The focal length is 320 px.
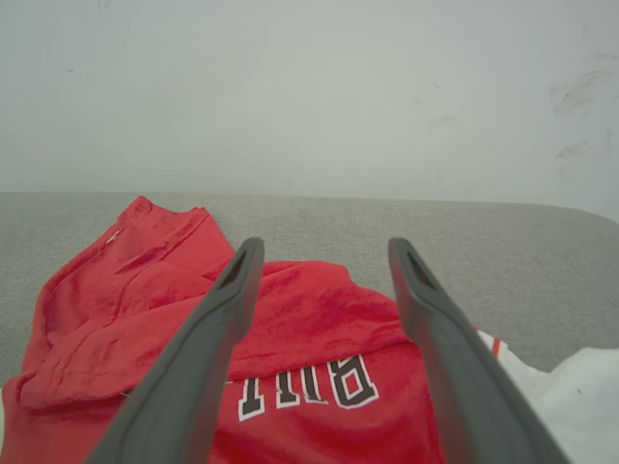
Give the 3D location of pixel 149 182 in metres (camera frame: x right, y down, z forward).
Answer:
(-0.325, -0.101, 0.651)

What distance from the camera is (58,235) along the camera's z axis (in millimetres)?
363

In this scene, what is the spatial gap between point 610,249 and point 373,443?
1.084 feet

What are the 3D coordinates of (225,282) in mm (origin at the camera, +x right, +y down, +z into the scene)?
(-24, 14, 90)

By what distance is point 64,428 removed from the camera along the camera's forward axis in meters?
0.17

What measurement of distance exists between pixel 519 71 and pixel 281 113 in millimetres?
371

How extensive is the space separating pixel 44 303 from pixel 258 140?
406 mm

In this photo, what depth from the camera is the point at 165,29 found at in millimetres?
492

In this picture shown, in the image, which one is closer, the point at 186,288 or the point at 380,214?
the point at 186,288

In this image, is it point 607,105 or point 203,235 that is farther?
point 607,105

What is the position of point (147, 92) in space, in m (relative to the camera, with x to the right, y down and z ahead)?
(-0.283, -0.244, 0.552)

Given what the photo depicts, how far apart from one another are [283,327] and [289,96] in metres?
0.41

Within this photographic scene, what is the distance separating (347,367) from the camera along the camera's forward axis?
0.20 meters

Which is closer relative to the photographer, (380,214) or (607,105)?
(380,214)

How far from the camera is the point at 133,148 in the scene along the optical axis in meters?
0.61

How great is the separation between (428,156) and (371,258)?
0.32 metres

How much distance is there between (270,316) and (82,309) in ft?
0.49

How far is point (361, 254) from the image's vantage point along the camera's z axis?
304 mm

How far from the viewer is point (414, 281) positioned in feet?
0.28

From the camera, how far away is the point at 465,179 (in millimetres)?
542

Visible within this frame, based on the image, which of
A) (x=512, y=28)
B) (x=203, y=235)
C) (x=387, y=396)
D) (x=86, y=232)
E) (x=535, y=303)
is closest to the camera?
(x=387, y=396)

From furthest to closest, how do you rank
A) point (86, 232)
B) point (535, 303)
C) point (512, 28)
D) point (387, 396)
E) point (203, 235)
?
point (512, 28)
point (86, 232)
point (203, 235)
point (535, 303)
point (387, 396)

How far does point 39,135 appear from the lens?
635mm
